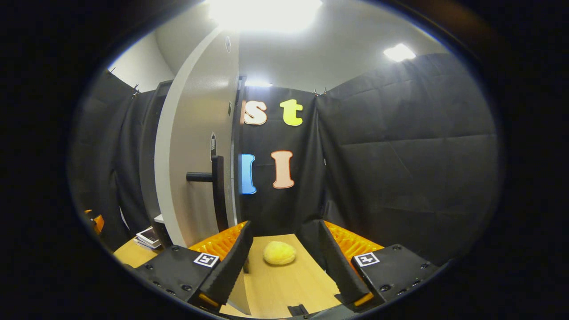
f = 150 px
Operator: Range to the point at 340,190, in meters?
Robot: approx. 0.794 meters
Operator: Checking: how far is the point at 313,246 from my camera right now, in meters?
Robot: approx. 0.838 meters
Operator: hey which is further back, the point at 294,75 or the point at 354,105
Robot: the point at 294,75
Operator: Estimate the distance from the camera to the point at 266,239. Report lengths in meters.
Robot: approx. 0.712 meters
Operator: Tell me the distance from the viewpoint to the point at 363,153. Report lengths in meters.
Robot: approx. 0.654 meters
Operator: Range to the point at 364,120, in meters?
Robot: approx. 0.649 meters
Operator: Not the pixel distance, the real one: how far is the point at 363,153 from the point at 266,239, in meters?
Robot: approx. 0.756 meters
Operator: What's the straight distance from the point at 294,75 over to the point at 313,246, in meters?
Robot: approx. 1.698 meters
